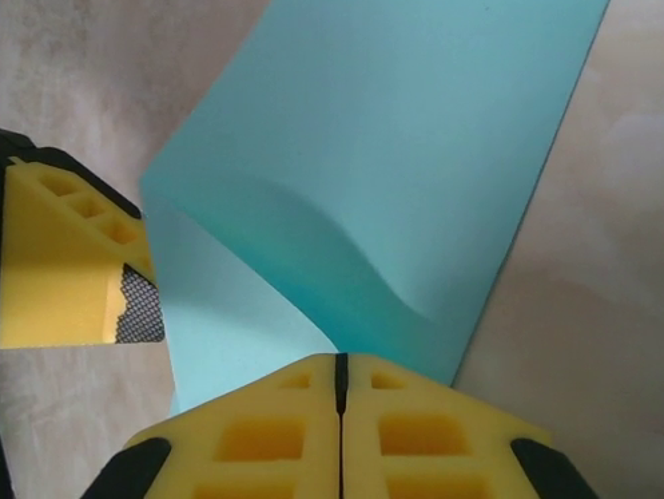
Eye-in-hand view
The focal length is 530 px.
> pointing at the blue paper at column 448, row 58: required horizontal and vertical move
Right: 0.8 inches, then up: 1.9 inches
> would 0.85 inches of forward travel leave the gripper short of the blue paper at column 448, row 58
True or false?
True
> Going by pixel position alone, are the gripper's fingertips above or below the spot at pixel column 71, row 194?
Below
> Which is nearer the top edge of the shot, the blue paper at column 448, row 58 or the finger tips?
The blue paper at column 448, row 58
